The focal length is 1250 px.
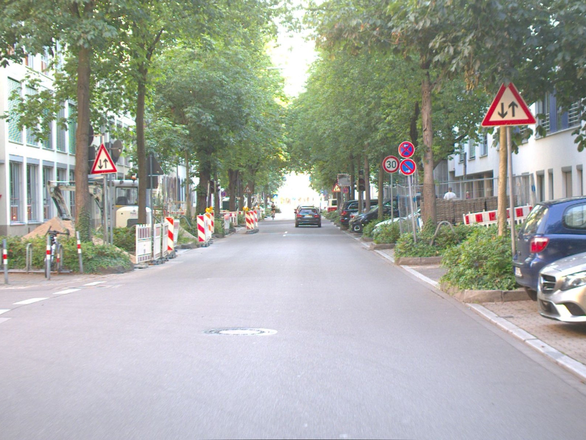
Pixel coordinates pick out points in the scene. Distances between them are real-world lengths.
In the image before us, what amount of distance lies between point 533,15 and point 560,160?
28.1 metres

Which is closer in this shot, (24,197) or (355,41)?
(355,41)

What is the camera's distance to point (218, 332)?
1441 cm

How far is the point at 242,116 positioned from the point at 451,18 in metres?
38.3

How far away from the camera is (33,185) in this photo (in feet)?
166

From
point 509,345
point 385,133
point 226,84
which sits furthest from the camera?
point 226,84

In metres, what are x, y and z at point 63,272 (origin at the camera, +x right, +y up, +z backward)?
(-5.09, -1.15, -27.89)

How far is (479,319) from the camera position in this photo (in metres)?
16.6

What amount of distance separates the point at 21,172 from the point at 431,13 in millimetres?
31406

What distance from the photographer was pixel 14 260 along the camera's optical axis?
2531 cm

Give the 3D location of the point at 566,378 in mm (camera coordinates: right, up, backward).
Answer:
(2434, -1397, -11157)

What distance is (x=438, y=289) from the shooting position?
21.9 meters

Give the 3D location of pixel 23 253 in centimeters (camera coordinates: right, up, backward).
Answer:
(-636, -78, -2967)

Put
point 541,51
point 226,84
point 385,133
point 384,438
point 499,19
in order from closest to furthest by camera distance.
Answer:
point 384,438 < point 499,19 < point 541,51 < point 385,133 < point 226,84

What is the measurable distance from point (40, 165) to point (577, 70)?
1457 inches

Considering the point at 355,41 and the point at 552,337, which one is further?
the point at 355,41

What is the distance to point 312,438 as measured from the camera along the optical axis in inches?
317

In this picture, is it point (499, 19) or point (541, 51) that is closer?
point (499, 19)

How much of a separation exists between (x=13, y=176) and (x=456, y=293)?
30092 millimetres

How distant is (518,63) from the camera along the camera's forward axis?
18.3 meters

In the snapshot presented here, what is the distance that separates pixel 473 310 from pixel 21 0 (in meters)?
12.6

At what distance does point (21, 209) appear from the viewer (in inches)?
1885

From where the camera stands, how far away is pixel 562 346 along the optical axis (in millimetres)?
13249
